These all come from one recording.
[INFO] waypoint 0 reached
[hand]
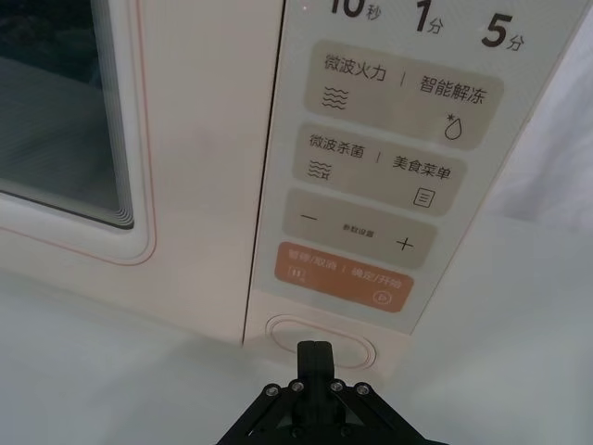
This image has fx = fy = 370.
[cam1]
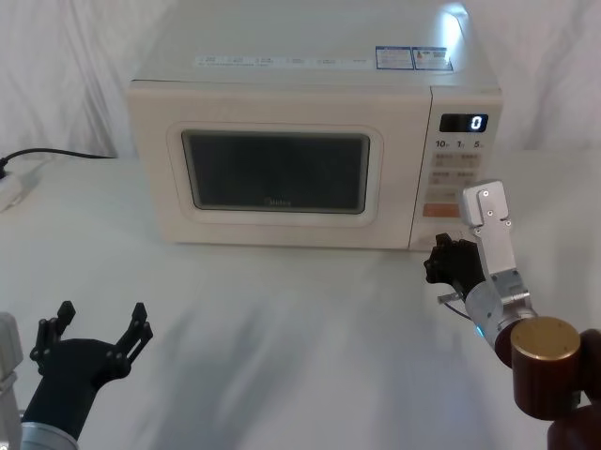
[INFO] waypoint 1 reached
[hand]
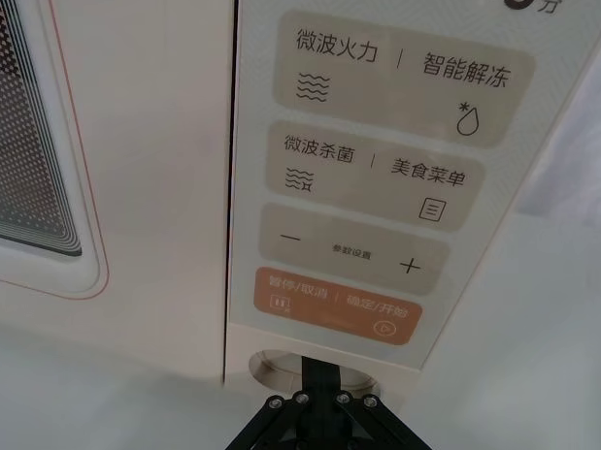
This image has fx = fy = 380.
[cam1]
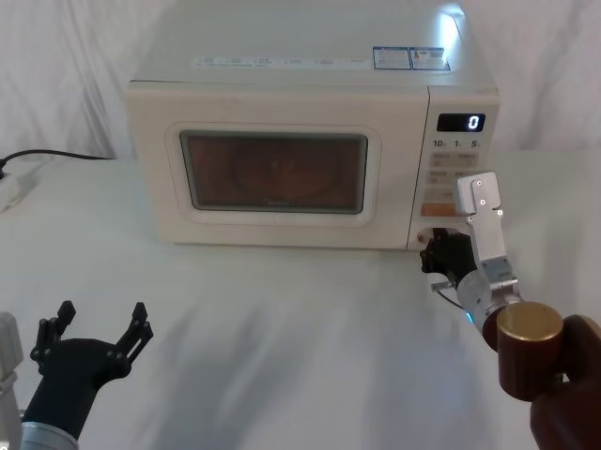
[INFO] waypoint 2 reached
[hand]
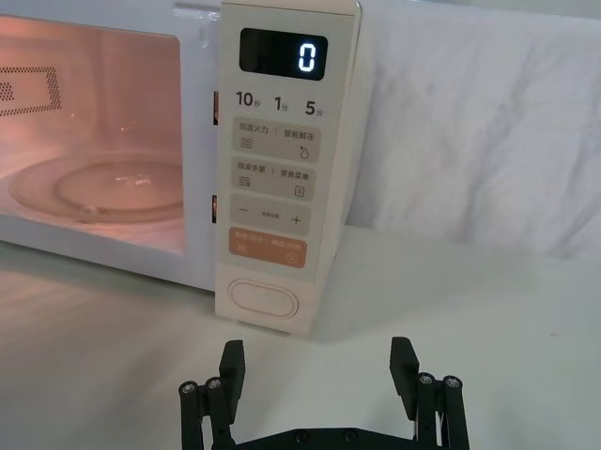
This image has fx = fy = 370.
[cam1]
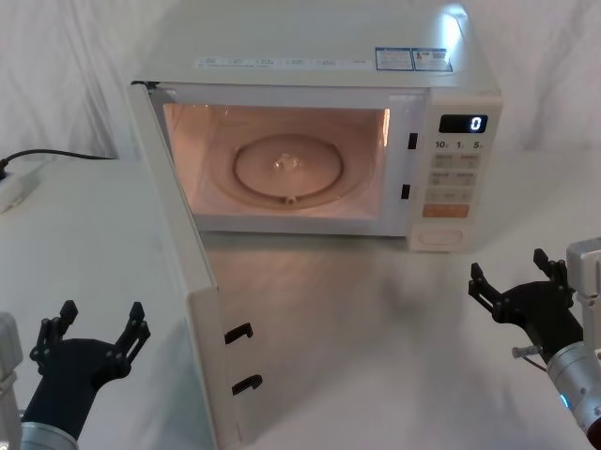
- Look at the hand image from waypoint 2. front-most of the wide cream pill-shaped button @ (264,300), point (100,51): The wide cream pill-shaped button @ (264,300).
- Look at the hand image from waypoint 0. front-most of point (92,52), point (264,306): Point (92,52).
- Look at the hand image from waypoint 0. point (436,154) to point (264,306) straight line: 4.3 inches.
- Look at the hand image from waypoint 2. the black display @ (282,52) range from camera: 8.5 inches.
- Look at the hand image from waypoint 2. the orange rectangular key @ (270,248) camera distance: 10.7 inches.
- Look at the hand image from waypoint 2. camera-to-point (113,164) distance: 20.2 inches.
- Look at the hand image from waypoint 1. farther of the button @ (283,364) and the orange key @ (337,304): The button.
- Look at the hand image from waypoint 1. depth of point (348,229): 4.6 inches.
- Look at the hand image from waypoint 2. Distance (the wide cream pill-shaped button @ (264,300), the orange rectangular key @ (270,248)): 1.9 inches.
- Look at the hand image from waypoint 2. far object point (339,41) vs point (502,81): Point (502,81).
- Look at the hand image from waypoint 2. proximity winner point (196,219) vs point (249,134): Point (249,134).
